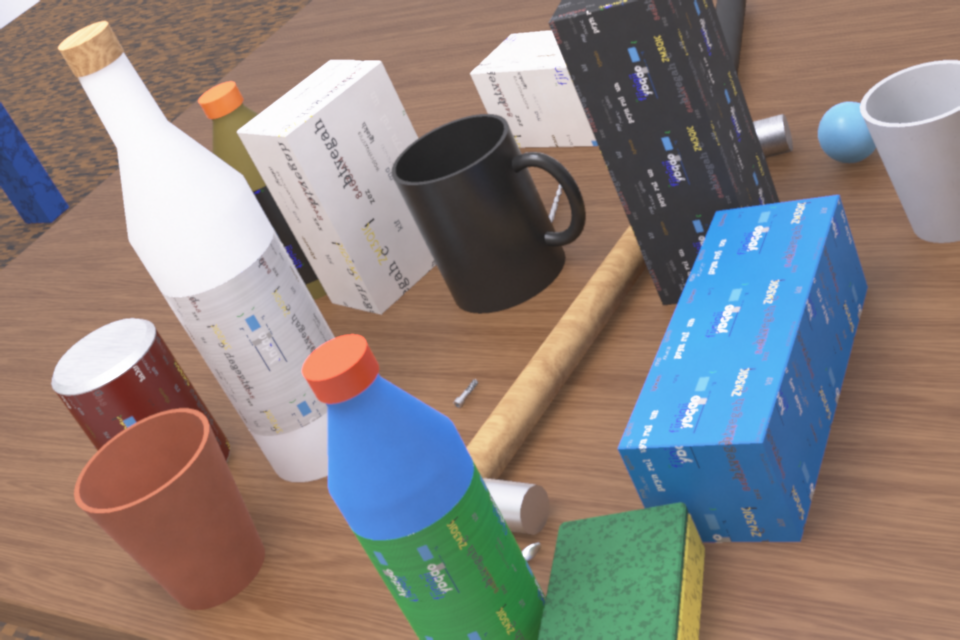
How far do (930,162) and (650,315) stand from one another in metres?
0.194

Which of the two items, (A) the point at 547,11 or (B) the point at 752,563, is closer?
(B) the point at 752,563

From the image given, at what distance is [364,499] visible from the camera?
1.932ft

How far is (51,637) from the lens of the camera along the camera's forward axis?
6.666ft

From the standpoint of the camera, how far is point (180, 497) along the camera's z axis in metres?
0.757

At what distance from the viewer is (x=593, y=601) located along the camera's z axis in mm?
638

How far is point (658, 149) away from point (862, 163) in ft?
0.618

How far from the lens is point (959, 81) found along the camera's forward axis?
31.31 inches

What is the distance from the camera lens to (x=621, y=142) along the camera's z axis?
80.3 centimetres

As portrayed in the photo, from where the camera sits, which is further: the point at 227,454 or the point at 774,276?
the point at 227,454

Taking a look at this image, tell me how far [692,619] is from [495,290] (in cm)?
35.1

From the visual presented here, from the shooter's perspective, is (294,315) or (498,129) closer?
(294,315)

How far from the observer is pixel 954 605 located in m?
0.597

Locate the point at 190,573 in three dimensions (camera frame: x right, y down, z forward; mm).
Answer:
(-165, 144, 785)

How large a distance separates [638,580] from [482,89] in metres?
0.577

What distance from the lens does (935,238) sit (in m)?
0.809

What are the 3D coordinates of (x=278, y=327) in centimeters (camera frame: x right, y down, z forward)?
(-11.9, 0.4, 81.7)

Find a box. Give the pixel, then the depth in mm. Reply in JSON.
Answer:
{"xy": [750, 372], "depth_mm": 672}
